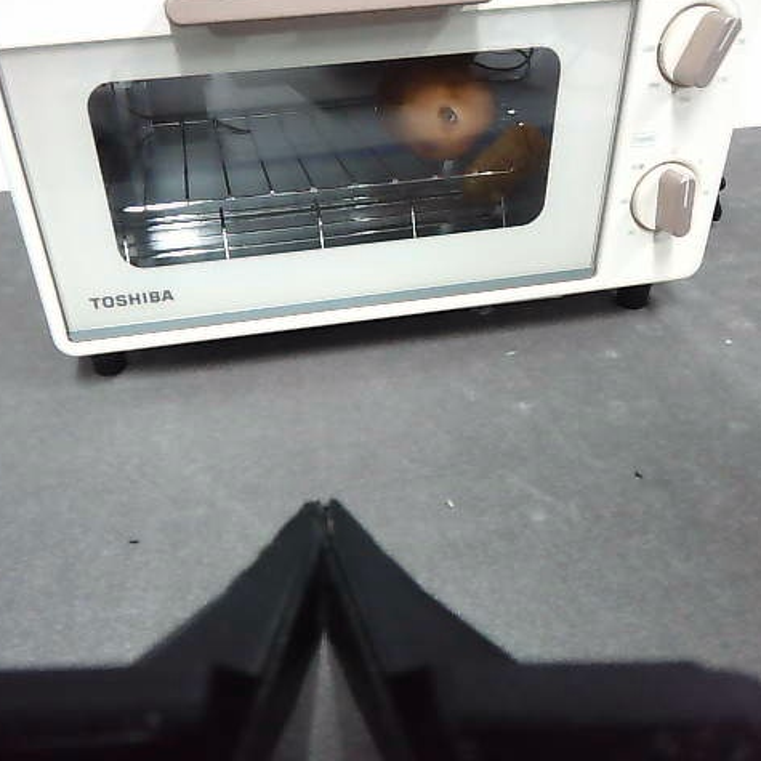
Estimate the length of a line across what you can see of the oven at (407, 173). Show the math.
Physical size ≈ 35.3 cm
Opposite edges: (8, 173), (721, 173)
Apparent size = 721 − 8 = 713 px
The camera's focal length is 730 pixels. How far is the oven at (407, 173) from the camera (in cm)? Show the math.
Depth = focal length × physical size / apparent size = 730 × 35.3 / 713 = 36.1 cm
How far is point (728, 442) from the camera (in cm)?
33.5
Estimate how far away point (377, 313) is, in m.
0.398
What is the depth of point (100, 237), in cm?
35.1
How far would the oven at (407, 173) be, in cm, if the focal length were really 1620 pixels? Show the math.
Depth = focal length × physical size / apparent size = 1620 × 35.3 / 713 = 80.2 cm
